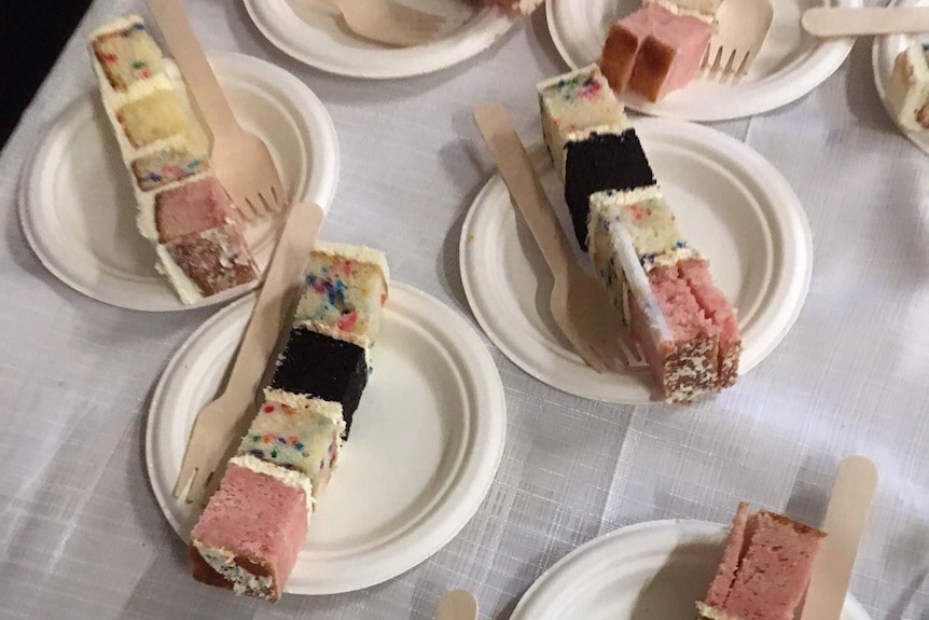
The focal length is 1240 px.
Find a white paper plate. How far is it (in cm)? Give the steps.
Location: (385, 448)
Endpoints: (146, 441), (501, 444)
Size in the image = sqrt((501 - 146)^2 + (444 - 441)^2) = 355 px
True size ≈ 17.1 cm
Depth = focal length * true size / size in the image = 1240 * 17.1 / 355 = 59.7 cm
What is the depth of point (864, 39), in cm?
69.0
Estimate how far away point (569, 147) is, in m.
0.623
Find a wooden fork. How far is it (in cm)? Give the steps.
Location: (249, 360)
Endpoints: (189, 503), (312, 203)
Size in the image = sqrt((312 - 189)^2 + (503 - 203)^2) = 324 px
True size ≈ 15.9 cm
Depth = focal length * true size / size in the image = 1240 * 15.9 / 324 = 60.9 cm
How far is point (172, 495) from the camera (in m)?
0.584
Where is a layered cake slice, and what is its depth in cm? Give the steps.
Location: (168, 166)
Endpoints: (112, 22), (218, 291)
Size in the image = sqrt((218 - 112)^2 + (291 - 22)^2) = 289 px
True size ≈ 14.6 cm
Depth = focal length * true size / size in the image = 1240 * 14.6 / 289 = 62.6 cm
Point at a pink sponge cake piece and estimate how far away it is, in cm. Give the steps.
Location: (250, 534)
Endpoints: (227, 588), (274, 477)
Size in the image = sqrt((274 - 227)^2 + (588 - 477)^2) = 121 px
True size ≈ 5.3 cm
Depth = focal length * true size / size in the image = 1240 * 5.3 / 121 = 54.3 cm
